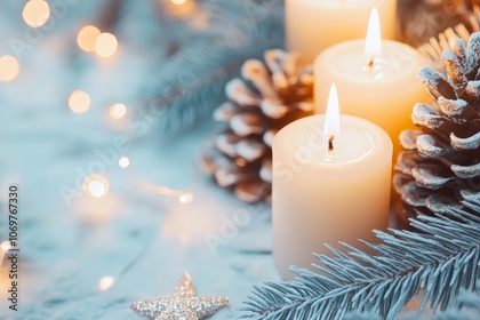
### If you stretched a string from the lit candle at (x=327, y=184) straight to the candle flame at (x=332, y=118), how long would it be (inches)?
1.5in.

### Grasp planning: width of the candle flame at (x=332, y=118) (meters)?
0.007m.

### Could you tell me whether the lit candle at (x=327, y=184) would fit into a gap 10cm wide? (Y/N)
Y.

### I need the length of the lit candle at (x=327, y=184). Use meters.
0.093m.

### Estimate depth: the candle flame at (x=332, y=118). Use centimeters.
62.7cm.

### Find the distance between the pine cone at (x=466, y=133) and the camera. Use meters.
0.621m.

